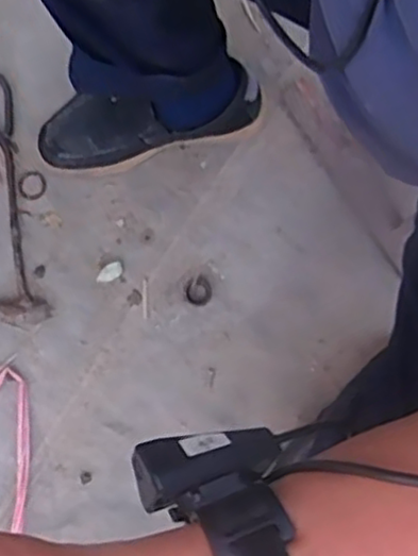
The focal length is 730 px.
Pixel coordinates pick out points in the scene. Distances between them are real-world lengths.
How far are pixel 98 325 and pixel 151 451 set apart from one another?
1.620 ft

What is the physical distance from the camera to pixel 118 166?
862 millimetres

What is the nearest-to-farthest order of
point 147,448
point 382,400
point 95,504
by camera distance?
point 147,448 → point 382,400 → point 95,504

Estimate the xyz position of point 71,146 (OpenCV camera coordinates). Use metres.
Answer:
(-0.161, -0.153, 0.849)

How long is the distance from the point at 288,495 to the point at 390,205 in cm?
58.0

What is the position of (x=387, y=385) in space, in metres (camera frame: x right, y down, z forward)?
(0.112, 0.068, 0.465)

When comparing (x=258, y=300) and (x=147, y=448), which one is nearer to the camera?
(x=147, y=448)

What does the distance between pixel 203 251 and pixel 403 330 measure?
0.39 meters

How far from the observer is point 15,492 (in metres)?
0.80

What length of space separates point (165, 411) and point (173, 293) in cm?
13.6

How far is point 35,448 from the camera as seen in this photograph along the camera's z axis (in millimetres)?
810

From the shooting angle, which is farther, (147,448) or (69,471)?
(69,471)

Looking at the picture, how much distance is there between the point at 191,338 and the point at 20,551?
0.55 metres

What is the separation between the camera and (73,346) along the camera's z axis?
831 millimetres

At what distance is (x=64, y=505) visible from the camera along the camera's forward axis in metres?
0.80

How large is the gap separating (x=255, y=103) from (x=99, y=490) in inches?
18.51

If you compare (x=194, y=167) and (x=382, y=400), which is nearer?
(x=382, y=400)

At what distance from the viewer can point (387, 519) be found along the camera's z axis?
30.2 cm

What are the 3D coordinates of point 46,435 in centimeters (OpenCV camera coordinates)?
(-18.5, 17.9, 81.3)

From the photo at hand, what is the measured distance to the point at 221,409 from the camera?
33.32 inches

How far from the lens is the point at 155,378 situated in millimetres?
825

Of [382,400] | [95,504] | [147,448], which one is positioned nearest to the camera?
[147,448]

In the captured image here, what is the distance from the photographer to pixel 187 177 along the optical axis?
2.850ft
